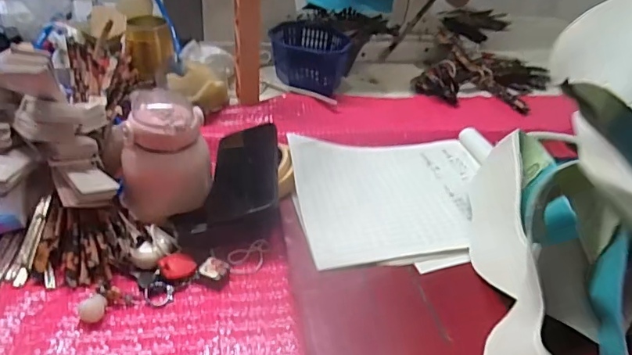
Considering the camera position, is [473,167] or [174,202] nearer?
[174,202]

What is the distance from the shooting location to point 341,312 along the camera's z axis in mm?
449

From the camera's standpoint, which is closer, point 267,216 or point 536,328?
point 536,328

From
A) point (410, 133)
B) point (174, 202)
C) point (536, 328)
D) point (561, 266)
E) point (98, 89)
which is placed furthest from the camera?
point (410, 133)

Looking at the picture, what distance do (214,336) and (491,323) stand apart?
9.92 inches

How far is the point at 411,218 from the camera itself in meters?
0.555

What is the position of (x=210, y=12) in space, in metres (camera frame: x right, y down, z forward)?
(-0.173, -0.272, 0.807)

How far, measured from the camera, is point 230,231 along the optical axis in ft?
1.757

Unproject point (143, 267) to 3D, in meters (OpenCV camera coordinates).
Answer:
(-0.169, 0.088, 0.481)

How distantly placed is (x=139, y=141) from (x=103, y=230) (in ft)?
0.313

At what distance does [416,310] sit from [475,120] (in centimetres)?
37.7

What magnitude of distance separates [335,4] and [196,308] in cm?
103.2

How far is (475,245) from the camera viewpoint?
51.8cm

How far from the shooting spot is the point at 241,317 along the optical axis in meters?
0.457

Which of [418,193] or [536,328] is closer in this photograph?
[536,328]

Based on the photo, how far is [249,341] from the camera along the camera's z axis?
1.435 feet

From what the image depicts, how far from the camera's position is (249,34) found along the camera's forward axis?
632 mm

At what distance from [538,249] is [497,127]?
0.310m

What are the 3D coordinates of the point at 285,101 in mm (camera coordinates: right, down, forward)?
(-43, -110, 706)

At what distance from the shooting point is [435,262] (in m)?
0.507

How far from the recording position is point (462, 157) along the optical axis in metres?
0.659

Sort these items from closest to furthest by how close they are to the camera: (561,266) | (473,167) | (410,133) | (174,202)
(561,266)
(174,202)
(473,167)
(410,133)

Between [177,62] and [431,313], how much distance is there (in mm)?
521
